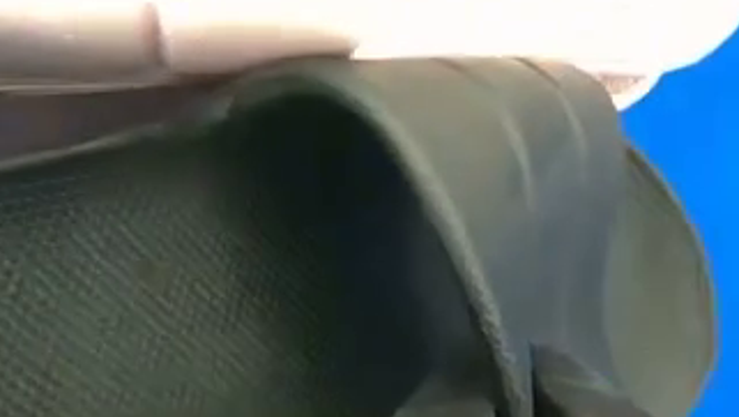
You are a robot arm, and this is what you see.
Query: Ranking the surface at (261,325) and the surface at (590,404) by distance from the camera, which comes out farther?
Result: the surface at (261,325)
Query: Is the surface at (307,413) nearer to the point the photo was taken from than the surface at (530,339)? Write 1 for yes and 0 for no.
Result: 0
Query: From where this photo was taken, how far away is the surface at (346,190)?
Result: 127 mm
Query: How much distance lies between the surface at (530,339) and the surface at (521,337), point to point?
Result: 4 mm
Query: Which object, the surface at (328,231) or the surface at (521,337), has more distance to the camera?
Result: the surface at (328,231)
